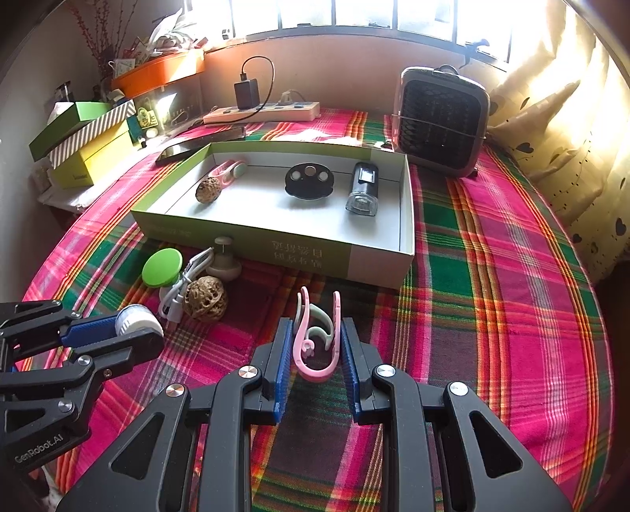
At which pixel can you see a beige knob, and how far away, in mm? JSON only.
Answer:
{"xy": [225, 260], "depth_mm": 157}

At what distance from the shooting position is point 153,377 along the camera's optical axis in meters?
0.12

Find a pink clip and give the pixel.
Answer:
(315,355)

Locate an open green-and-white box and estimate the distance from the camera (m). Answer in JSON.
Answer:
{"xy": [299, 253], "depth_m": 0.154}

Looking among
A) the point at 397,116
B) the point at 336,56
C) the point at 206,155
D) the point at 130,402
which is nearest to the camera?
the point at 130,402

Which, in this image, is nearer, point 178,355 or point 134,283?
point 178,355

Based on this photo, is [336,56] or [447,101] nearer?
[447,101]

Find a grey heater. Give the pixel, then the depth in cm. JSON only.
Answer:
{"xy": [441, 121], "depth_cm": 21.5}

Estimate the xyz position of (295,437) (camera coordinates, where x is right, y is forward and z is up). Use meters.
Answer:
(-0.009, 0.102, -0.090)

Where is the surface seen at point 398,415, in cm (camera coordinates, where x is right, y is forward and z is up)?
(2.4, 5.7, -4.3)

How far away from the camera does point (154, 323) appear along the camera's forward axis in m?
0.11

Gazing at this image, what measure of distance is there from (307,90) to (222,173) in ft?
1.39

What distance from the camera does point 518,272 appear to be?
0.534 ft

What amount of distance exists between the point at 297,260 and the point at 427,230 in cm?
12.1

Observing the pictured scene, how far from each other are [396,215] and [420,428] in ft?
0.61

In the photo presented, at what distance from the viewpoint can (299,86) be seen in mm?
486

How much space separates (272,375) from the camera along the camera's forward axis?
0.254ft

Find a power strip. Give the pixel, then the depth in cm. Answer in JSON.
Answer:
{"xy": [264, 112], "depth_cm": 40.8}

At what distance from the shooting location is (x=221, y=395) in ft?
0.21

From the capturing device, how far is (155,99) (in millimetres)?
405

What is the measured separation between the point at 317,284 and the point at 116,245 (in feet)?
0.75

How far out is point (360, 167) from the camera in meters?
0.22
